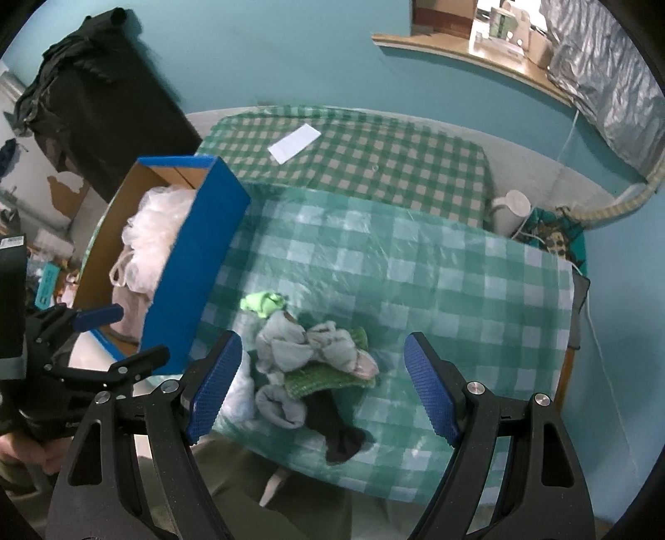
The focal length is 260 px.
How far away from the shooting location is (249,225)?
39.2 centimetres

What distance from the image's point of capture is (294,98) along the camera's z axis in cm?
84.8

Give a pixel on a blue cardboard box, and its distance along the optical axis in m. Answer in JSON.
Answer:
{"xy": [195, 254], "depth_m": 0.312}

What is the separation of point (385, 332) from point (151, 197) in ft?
1.214

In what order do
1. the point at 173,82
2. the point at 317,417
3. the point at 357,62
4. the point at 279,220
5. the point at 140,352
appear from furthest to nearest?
the point at 173,82
the point at 357,62
the point at 279,220
the point at 317,417
the point at 140,352

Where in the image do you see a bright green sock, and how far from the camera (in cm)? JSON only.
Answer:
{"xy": [262, 303], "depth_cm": 31.8}

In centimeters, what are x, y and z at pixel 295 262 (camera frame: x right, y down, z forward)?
(-3.7, -0.9, 35.8)

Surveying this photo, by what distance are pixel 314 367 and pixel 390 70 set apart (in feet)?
2.741

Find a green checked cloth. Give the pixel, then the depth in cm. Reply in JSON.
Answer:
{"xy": [437, 270], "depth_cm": 31.8}

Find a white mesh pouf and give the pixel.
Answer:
(156, 233)

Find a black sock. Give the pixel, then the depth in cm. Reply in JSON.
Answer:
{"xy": [339, 432], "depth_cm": 24.9}

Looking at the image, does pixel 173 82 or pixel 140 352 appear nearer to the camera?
pixel 140 352

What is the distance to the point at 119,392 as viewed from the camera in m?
0.106

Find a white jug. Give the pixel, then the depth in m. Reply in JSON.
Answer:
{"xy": [511, 210], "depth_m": 0.761}

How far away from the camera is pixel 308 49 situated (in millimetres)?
602

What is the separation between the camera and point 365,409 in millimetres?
279

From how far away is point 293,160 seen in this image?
0.857 meters

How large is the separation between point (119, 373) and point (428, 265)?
1.148ft

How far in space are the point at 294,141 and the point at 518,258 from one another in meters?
0.850

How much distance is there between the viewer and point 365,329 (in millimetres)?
313

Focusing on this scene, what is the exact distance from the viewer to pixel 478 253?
0.311m

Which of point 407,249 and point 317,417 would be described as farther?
point 407,249

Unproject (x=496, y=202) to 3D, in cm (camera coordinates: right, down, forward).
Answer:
(67.5, -25.6, 80.6)
